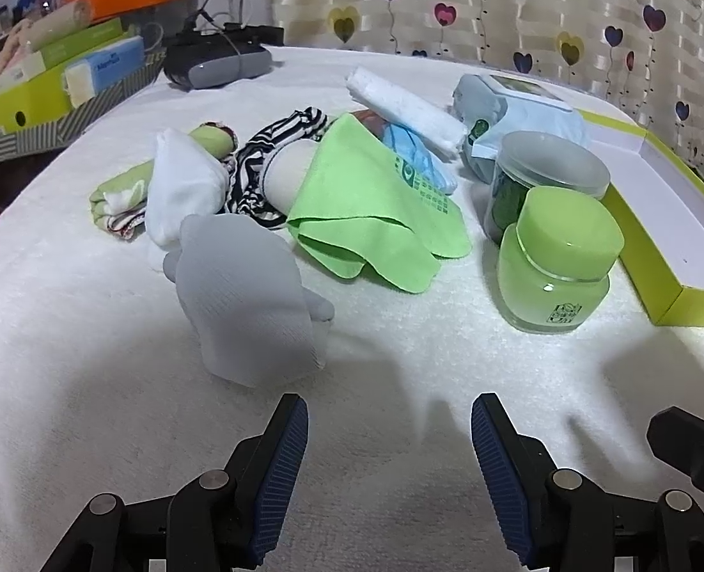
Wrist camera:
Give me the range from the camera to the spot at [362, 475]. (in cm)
It's about 13.4 cm away.

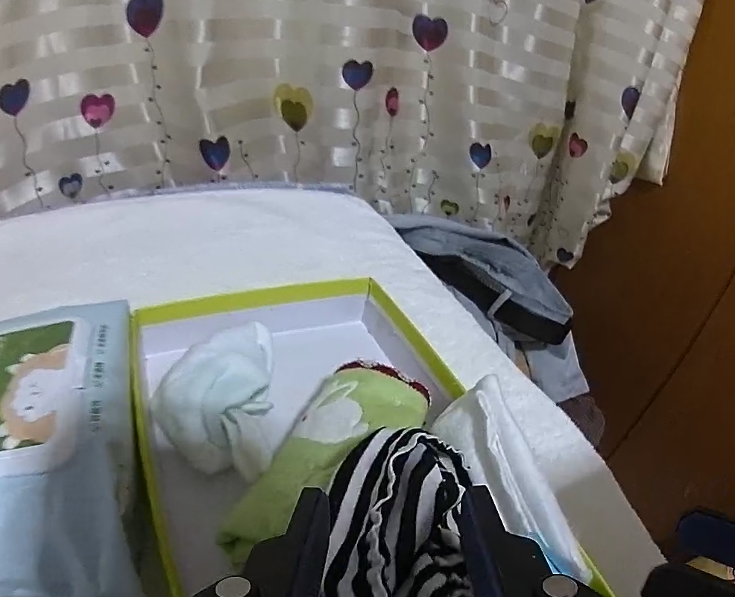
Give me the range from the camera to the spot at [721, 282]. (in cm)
It's about 66.7 cm away.

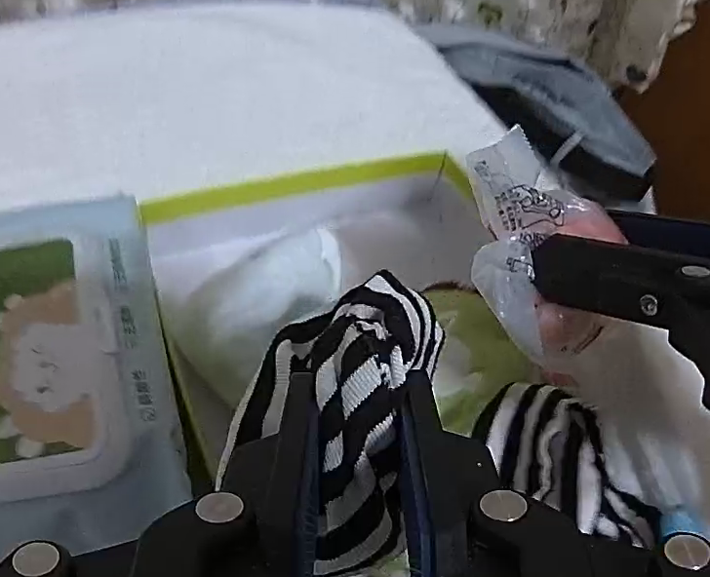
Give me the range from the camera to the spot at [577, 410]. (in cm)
It's about 17.2 cm away.

